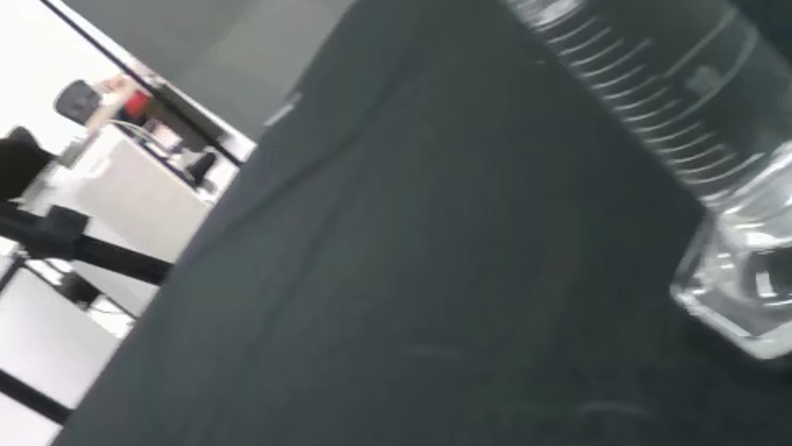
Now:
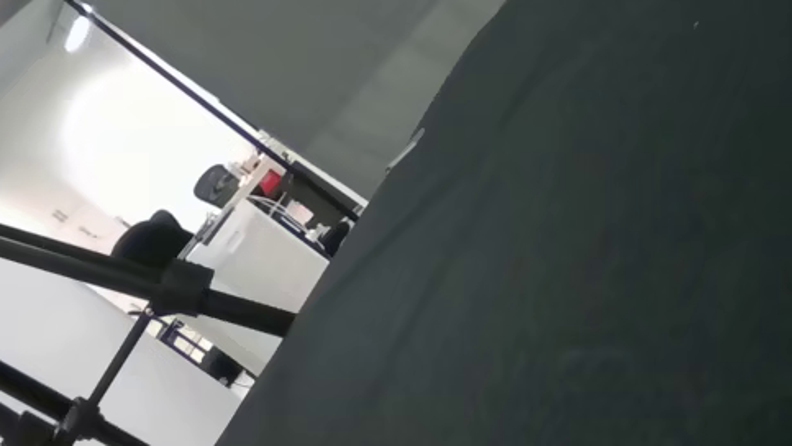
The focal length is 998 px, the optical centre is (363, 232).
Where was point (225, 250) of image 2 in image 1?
[89, 175]
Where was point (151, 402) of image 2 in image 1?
[6, 325]
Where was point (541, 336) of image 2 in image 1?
[395, 332]
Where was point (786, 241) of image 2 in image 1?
[579, 286]
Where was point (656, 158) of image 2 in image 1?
[497, 186]
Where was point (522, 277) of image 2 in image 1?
[382, 273]
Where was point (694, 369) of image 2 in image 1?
[506, 381]
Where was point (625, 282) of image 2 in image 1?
[463, 296]
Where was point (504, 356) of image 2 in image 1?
[363, 344]
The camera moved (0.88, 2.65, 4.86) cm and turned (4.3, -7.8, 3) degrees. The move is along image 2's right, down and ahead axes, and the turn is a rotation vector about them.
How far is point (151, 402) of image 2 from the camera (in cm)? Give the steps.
Same point in image 1: (6, 325)
Lens distortion: small
With the camera's turn undone = (6, 325) rotated by (-4.3, 7.8, -3) degrees = (157, 411)
Disparity in y = 411 - 402 = 9 px, too small to triangulate
Estimated depth: about 224.4 cm
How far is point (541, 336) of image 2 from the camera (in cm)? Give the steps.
Same point in image 1: (395, 332)
Lens distortion: small
With the camera's turn undone = (395, 332) rotated by (-4.3, 7.8, -3) degrees = (541, 405)
Disparity in y = 405 - 336 = 69 px
Pixels from centre = 405 - 232 = 173 px
Depth = (focal length * move down - pixels from centre * move ahead) / disparity = (998 * 2.65 - 173 * 4.86) / 69 = (2644.7 - 840.78) / 69 = 1803.92 / 69 = 26.1 cm
